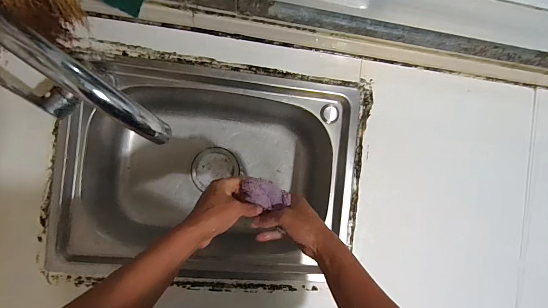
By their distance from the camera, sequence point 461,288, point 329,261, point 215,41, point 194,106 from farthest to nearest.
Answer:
point 461,288, point 194,106, point 215,41, point 329,261

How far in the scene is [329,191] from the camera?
63.2cm

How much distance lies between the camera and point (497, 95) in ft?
2.25

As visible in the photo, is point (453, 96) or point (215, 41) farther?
point (453, 96)

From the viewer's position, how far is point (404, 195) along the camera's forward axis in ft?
2.81

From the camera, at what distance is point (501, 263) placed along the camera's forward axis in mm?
717

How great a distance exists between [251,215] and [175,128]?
312 millimetres

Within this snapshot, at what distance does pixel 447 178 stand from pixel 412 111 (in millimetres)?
187

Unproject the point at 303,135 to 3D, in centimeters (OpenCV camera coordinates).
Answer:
(6.6, -4.1, 72.0)

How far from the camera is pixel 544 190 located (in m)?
1.40

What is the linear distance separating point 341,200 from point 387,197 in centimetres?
31.9

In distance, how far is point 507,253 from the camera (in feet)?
2.32

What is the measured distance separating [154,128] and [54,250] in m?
0.37

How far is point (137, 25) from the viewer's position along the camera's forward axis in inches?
22.01

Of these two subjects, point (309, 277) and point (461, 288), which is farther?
point (461, 288)

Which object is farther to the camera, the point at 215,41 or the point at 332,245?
the point at 215,41

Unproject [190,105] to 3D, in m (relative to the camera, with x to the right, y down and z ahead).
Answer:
(-0.174, -0.100, 0.672)

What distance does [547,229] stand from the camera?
141.9 centimetres

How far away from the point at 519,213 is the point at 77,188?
88.1 centimetres

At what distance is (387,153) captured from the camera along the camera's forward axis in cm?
85.4

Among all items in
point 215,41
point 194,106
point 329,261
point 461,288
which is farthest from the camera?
point 461,288

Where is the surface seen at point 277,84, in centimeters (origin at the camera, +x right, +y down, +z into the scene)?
(0.7, -12.9, 60.5)

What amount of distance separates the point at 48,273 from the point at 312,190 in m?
0.50
